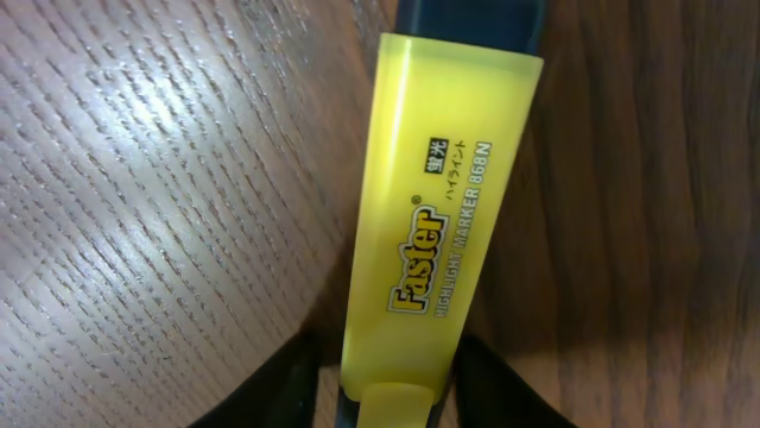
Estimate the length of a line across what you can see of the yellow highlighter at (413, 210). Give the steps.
Actual size ≈ 2.4 cm
Opposite edges: (361, 203), (495, 221)
Size in the image = √((495 − 361)² + (221 − 203)²) = 135 px
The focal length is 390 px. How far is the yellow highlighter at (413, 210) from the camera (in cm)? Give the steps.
Distance from the camera = focal length × actual size ÷ size in the image = 390 × 2.4 ÷ 135 = 6.9 cm
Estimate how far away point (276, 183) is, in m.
0.08
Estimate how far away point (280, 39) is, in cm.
6.8
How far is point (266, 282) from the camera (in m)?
0.09
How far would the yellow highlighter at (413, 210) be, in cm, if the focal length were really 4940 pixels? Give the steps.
Distance from the camera = focal length × actual size ÷ size in the image = 4940 × 2.4 ÷ 135 = 87.8 cm
